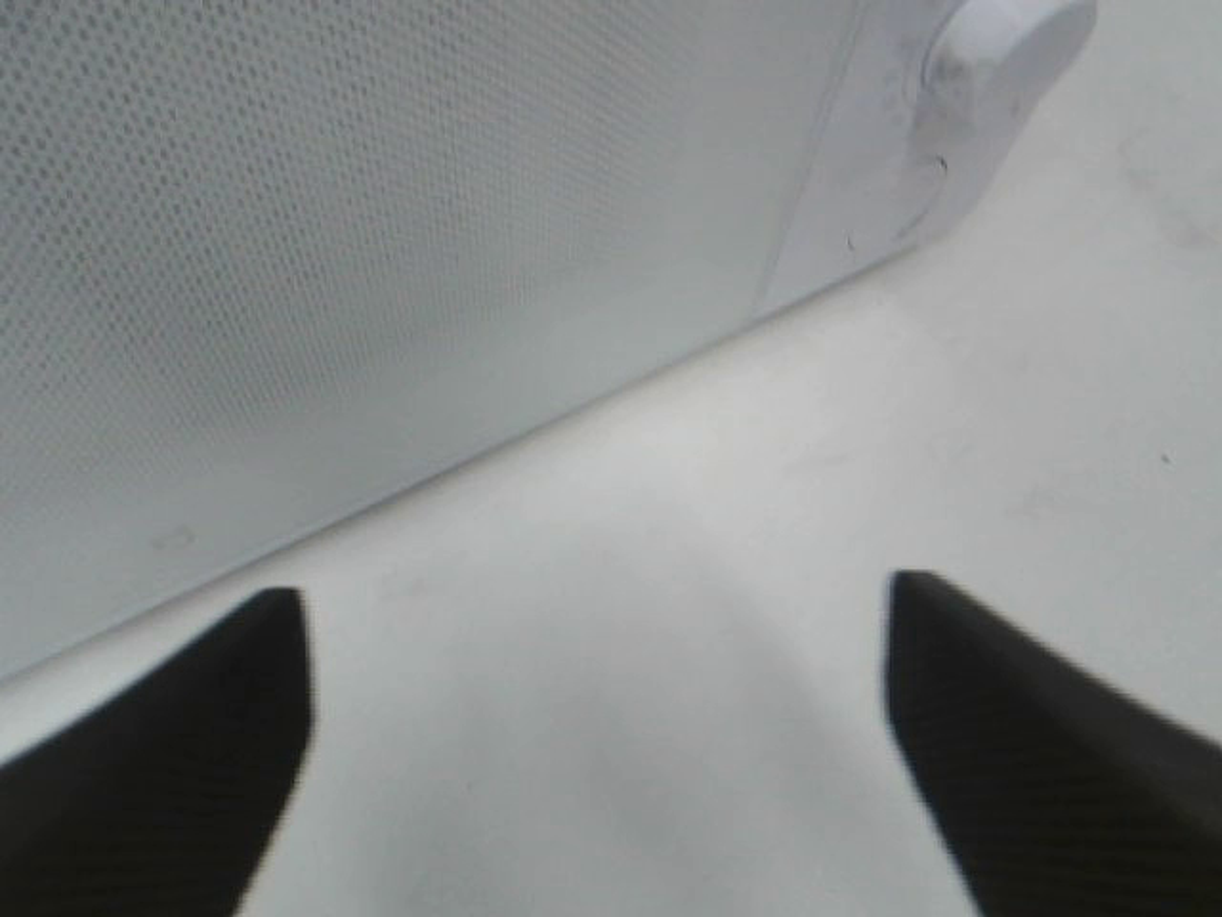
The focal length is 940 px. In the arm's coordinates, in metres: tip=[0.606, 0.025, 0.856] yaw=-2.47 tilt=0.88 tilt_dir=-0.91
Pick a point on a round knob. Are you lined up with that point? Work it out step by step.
Round knob: pixel (999, 52)
Where the gripper would land if lowered vertically: (584, 808)
Error right in the image ≈ 0.100 m
Error up in the image ≈ 0.169 m
Image right, in the arm's axes = (cos(yaw), sin(yaw)) = (cos(-2.47), sin(-2.47)) = (-0.783, -0.622)
Image up, in the arm's axes = (-sin(yaw), cos(yaw)) = (0.622, -0.783)
Move = error right * image right + error up * image up = 0.100 * (-0.783, -0.622) + 0.169 * (0.622, -0.783) = (0.027, -0.195) m
Goal = tip + move = (0.606, 0.025) + (0.027, -0.195) = (0.633, -0.170) m
Length of the move = sqrt(0.027^2 + (-0.195)^2) = 0.197 m
Lined up (within 0.02 m)? 0.197 >= 0.02, so no
